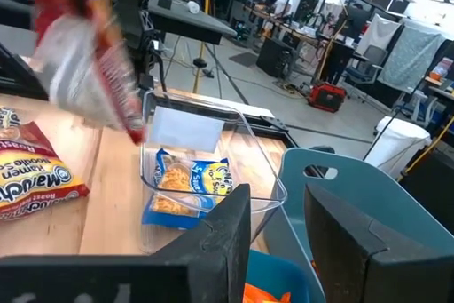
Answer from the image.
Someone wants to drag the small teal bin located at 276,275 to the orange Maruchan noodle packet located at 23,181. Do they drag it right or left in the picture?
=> left
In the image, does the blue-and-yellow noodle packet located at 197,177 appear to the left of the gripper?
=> Yep
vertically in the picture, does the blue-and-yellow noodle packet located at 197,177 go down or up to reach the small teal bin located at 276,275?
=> down
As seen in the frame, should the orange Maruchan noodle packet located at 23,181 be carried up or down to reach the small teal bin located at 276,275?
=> down
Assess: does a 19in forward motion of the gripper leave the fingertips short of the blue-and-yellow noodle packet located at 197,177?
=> Nope
